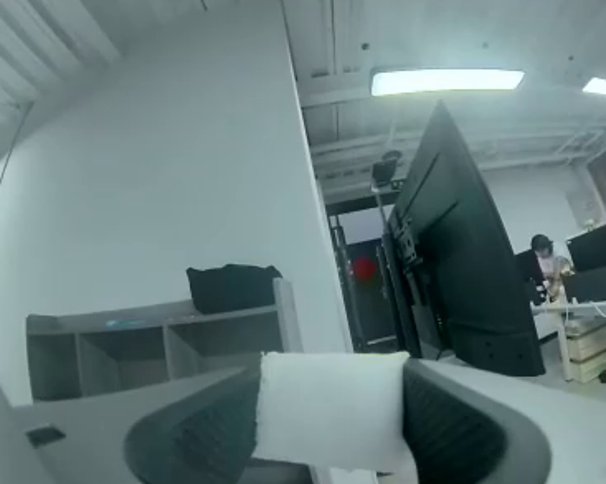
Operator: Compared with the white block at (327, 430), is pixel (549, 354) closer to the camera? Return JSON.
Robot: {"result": false}
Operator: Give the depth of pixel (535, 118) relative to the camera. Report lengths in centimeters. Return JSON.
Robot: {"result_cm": 211.3}
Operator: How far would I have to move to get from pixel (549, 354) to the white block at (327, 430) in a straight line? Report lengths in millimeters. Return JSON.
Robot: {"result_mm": 3890}
